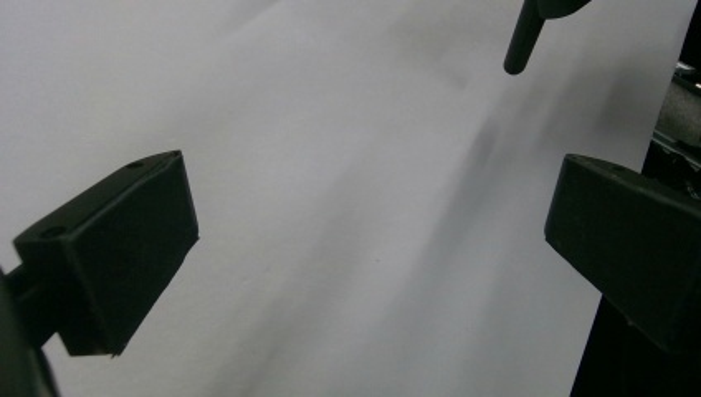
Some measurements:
Which is nearer in depth, point (149, 295) or point (271, 210)? Answer in JSON.
Answer:
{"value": "point (149, 295)"}
What's the distance to point (336, 47) from the camera position, in inches? Answer in JSON.
Answer:
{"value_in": 9.4}
Which one's nearer, point (427, 33) or point (348, 248)? Answer in JSON.
Answer:
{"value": "point (348, 248)"}
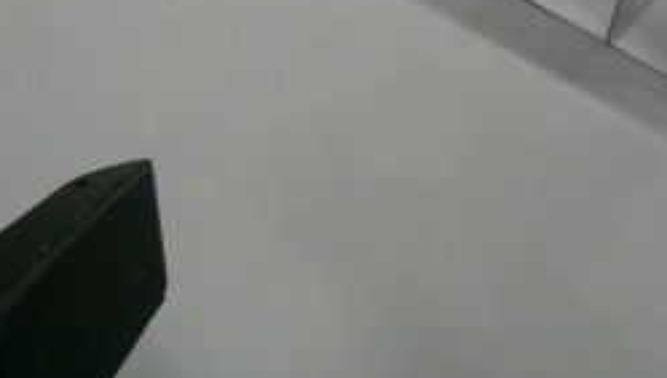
Which is nearer in depth, point (65, 264) or point (620, 1)? Answer in JSON.
Answer:
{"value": "point (65, 264)"}
What's the distance to point (287, 347) from the camera position, in inches? Answer in JSON.
Answer:
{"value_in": 7.2}
Which one's nearer, point (25, 269) or point (226, 341)? Answer in JSON.
Answer:
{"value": "point (25, 269)"}
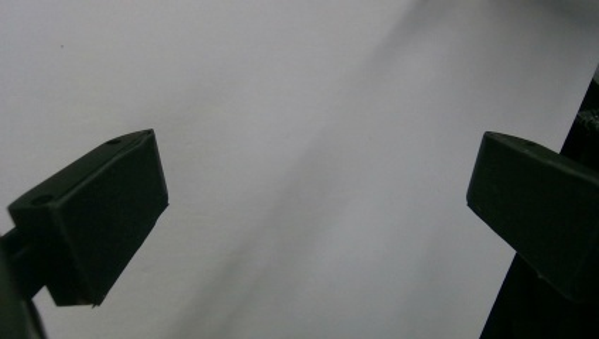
Which is nearer in depth, point (120, 199) or point (468, 181)? Answer in JSON.
Answer:
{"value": "point (120, 199)"}
What's the distance to point (449, 158) from the camera position, in inches? Answer in JSON.
Answer:
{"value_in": 7.8}
Which one's nearer, point (308, 257) or point (38, 216)? Answer in JSON.
Answer:
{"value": "point (38, 216)"}
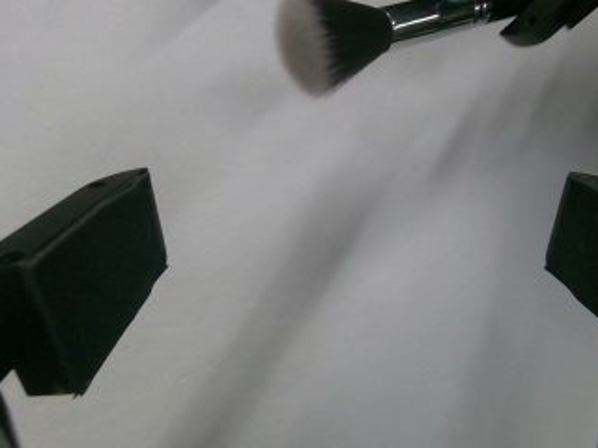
Which is nearer in depth, point (88, 120) or point (522, 92)? Answer in JSON.
Answer:
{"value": "point (88, 120)"}
What's the distance to point (2, 325) from the camera position, in inches? Answer in JSON.
Answer:
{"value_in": 2.4}
Which one's nearer, point (294, 409) or point (309, 221)? Answer in JSON.
Answer:
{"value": "point (294, 409)"}
